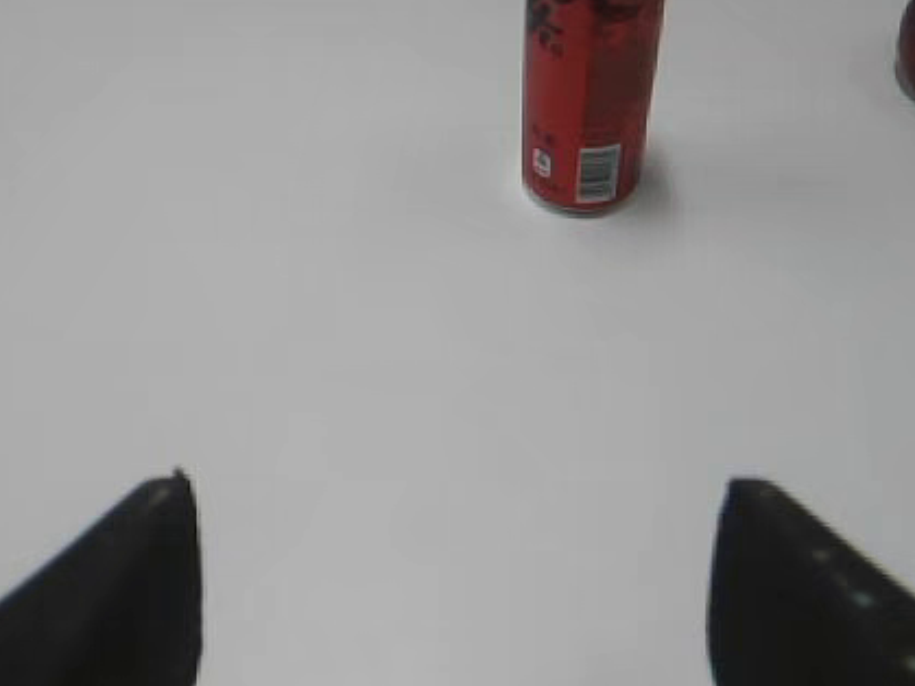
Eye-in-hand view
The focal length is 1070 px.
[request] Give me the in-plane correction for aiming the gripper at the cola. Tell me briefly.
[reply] 2.3 in right and 0.4 in up.
